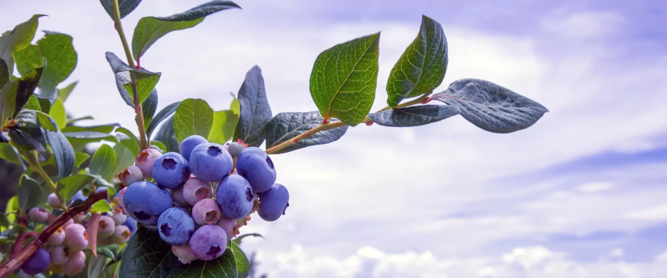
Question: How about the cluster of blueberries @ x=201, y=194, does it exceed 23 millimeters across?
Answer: Yes.

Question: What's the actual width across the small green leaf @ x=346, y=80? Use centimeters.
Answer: Roughly 2.3 centimeters.

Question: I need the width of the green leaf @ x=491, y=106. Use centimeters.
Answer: Roughly 1.7 centimeters.

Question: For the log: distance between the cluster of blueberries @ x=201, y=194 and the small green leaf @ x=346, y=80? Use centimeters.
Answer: Roughly 6.2 centimeters.

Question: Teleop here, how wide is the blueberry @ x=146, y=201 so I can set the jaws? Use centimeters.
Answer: Roughly 1.6 centimeters.

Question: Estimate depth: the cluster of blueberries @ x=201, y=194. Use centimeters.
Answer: Roughly 22.8 centimeters.

